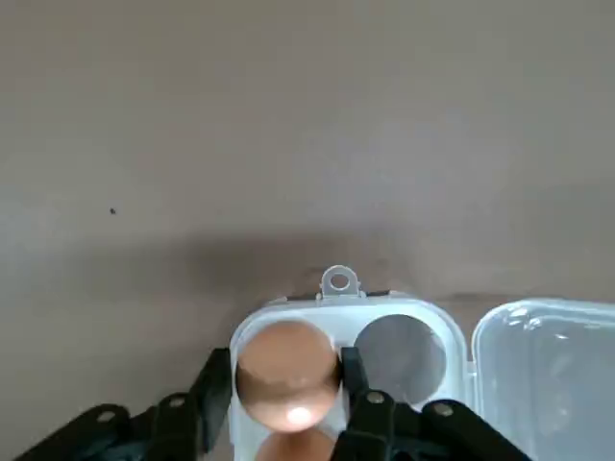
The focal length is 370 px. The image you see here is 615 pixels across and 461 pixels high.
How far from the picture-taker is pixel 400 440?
9.4 centimetres

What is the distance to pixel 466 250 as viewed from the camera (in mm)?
191

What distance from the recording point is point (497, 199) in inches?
7.49

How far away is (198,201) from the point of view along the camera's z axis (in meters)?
0.194

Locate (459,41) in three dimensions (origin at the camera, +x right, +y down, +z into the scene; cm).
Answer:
(7.8, -9.8, 19.0)

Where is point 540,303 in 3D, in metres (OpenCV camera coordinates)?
(0.097, 0.030, 0.155)

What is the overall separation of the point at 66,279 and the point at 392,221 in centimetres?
17.4

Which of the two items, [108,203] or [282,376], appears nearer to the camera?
[282,376]

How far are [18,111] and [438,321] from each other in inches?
9.29

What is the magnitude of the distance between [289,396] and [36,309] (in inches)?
6.04

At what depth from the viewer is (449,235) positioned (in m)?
0.191

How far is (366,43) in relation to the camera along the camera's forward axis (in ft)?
0.627

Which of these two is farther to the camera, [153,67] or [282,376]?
[153,67]

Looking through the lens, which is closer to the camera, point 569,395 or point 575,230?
point 569,395

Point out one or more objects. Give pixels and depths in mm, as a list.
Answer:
- carton [385, 355]: 171 mm
- egg [287, 374]: 133 mm

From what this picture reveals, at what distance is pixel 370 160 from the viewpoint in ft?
0.628

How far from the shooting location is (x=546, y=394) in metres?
0.161

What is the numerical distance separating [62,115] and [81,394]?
0.485ft
